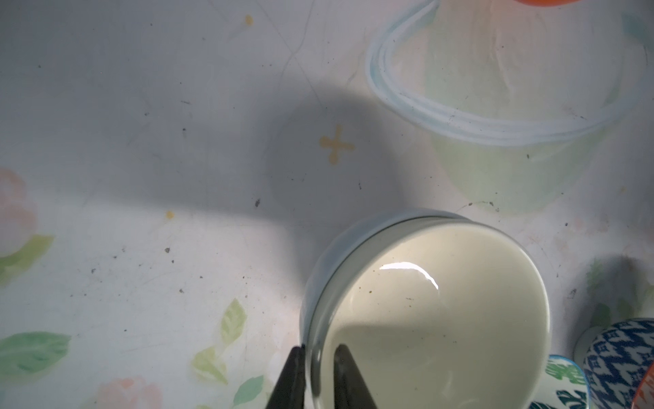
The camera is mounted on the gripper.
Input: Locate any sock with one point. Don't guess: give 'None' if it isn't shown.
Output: None
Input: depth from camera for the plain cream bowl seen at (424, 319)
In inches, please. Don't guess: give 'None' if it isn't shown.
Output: 6 in.
